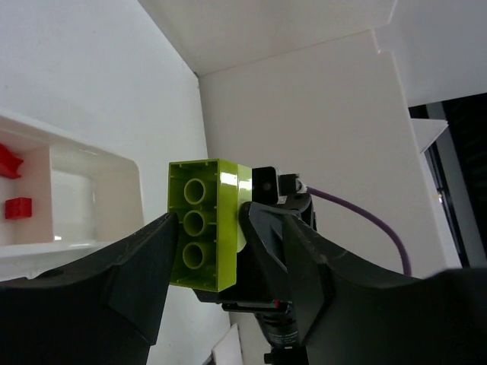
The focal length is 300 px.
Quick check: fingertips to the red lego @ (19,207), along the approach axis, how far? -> 5.7cm or so.
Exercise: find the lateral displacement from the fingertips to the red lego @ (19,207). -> Approximately 17.8cm to the left.
